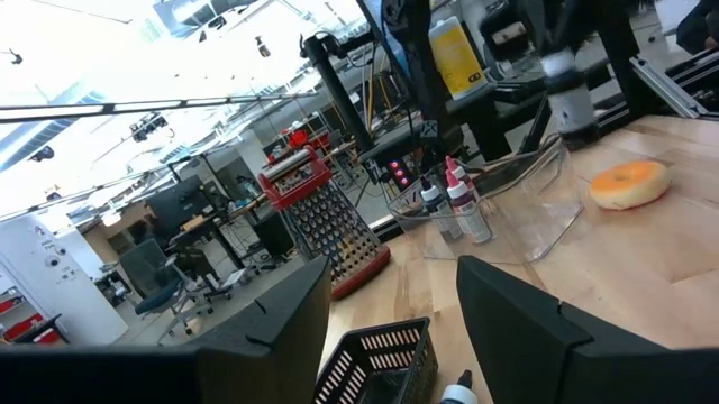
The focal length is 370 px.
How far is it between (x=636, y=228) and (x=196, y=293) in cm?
424.2

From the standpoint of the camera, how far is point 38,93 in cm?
356.7

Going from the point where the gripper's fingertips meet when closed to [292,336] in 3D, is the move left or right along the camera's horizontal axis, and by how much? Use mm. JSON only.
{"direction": "left", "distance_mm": 23}

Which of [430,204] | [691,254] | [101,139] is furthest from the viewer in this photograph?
[101,139]

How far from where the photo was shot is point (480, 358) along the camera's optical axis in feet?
0.30

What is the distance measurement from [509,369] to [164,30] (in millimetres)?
4900

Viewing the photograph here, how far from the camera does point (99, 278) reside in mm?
4458

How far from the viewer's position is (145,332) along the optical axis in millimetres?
4048

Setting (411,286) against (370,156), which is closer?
(411,286)

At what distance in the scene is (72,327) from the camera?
3.94 metres

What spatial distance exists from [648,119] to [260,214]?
13.864 ft

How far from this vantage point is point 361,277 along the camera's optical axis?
2.099ft

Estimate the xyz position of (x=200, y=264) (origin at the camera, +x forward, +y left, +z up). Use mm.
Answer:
(3800, 1698, -622)

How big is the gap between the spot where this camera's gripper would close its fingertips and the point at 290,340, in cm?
5.0

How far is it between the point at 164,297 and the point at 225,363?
389.1cm

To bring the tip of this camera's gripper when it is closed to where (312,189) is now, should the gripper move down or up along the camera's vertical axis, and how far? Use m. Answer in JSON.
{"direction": "up", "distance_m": 0.047}

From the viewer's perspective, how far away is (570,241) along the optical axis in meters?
0.43

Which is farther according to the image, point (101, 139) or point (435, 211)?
point (101, 139)

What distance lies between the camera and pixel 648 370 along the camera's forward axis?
45mm

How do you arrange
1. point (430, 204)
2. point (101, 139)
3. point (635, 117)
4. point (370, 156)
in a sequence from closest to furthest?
point (430, 204)
point (635, 117)
point (370, 156)
point (101, 139)

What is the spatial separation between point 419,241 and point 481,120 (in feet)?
2.23

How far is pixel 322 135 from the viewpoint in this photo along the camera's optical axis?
4.81m

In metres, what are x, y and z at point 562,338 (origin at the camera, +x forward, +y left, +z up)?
(0.061, -0.034, -0.022)

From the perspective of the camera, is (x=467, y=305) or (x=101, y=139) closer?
(x=467, y=305)

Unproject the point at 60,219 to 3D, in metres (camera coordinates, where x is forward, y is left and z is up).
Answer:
(4.448, 3.738, -0.178)

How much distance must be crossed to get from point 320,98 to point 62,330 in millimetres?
4036

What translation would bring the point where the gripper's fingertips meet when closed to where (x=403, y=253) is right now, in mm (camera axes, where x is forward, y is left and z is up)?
(572, -67, -71)
